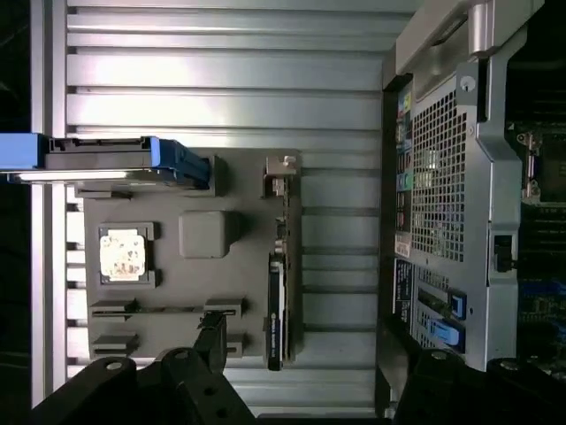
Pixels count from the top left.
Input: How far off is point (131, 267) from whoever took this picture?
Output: 33.0 cm.
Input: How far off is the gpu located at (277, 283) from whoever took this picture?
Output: 27.2 cm.
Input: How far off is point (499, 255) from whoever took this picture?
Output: 18.4 cm.
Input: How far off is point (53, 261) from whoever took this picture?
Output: 35.3 cm.
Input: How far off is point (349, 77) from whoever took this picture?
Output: 34.5 cm.
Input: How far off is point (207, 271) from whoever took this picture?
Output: 34.6 cm.
